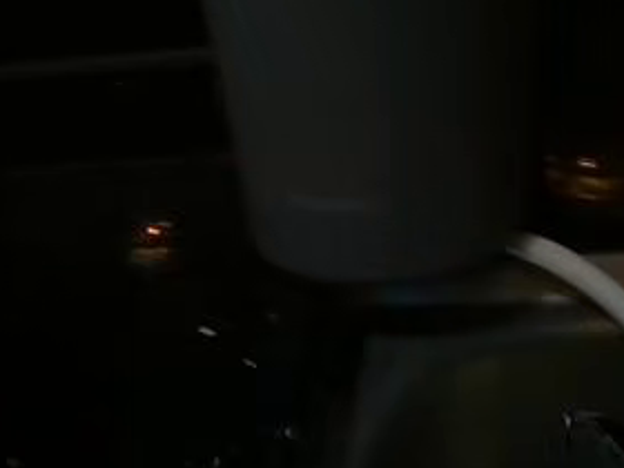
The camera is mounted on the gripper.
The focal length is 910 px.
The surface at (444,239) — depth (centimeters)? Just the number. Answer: 31.7
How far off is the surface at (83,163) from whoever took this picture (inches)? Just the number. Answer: 18.1
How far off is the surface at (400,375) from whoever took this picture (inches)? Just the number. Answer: 12.7
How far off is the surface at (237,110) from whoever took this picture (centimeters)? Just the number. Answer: 32.6
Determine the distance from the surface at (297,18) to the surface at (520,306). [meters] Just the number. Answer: 0.134
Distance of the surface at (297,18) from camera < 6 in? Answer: No
